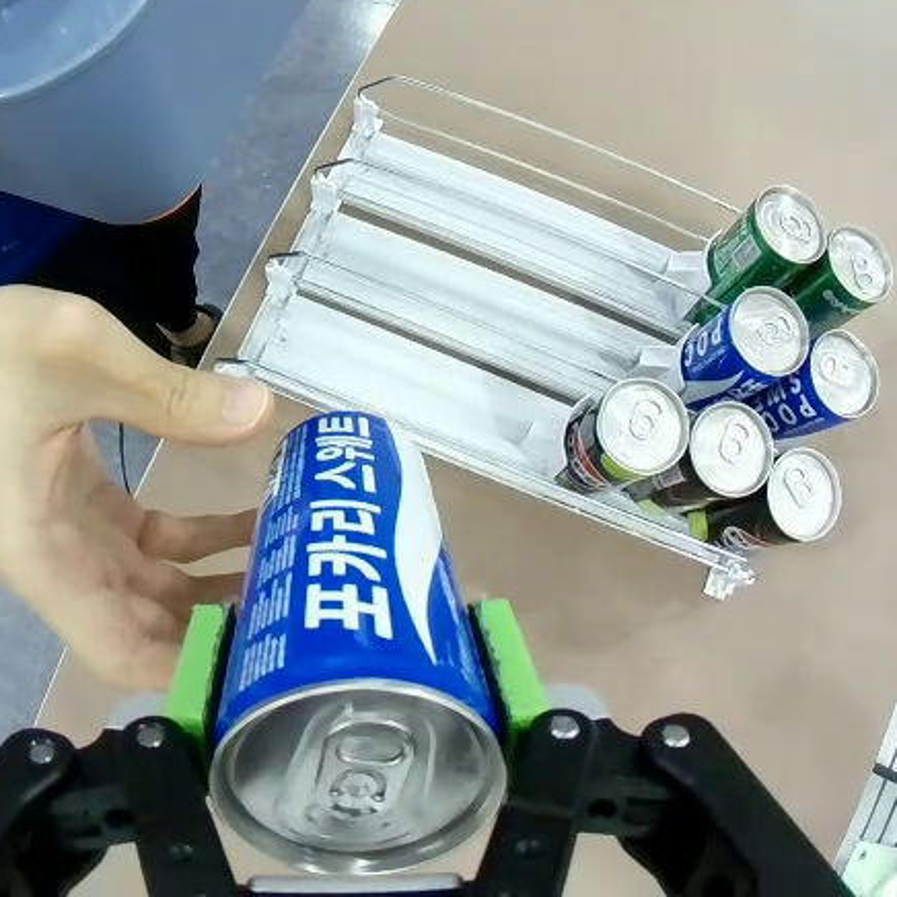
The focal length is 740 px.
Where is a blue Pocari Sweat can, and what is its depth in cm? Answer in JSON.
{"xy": [356, 762], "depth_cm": 10.9}
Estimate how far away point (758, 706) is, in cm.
44.1
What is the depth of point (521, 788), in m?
0.087
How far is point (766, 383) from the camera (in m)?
0.363
